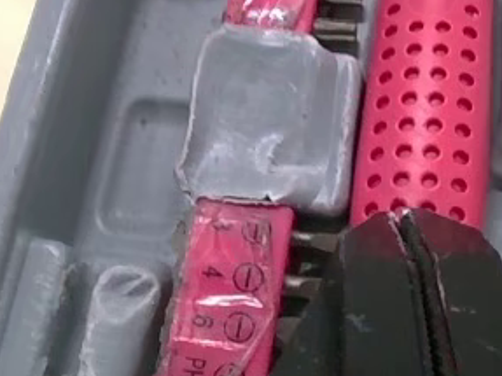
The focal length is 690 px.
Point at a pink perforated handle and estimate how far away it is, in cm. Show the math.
Pixel: (431, 20)
Edges: (376, 19), (491, 27)
Size in pixels = √((491 − 376)² + (27 − 19)²) = 115 px
Actual size ≈ 1.9 cm
Distance = focal length × actual size ÷ size in pixels = 690 × 1.9 ÷ 115 = 11.4 cm
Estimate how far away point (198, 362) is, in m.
0.09
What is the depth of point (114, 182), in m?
0.12
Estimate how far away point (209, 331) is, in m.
0.10
